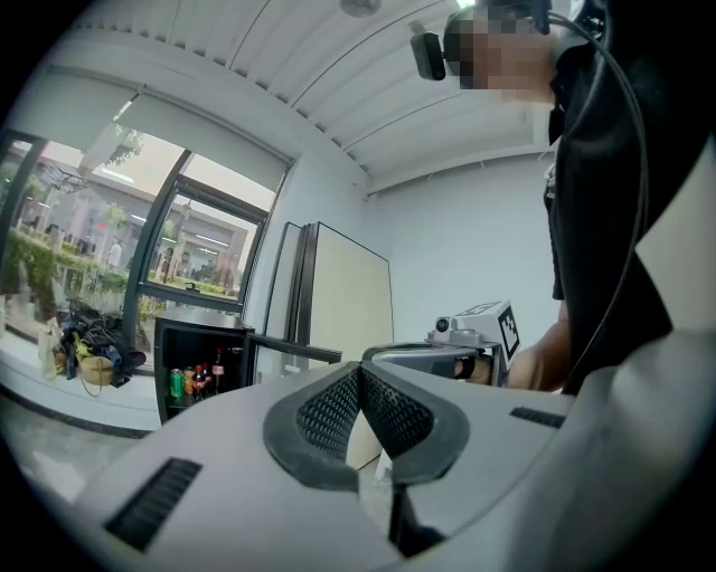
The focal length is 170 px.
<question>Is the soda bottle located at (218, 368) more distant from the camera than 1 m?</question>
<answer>no</answer>
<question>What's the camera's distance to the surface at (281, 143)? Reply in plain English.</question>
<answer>I'd estimate 1.29 m.</answer>
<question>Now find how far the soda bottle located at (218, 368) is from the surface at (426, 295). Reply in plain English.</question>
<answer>About 1.55 m.</answer>
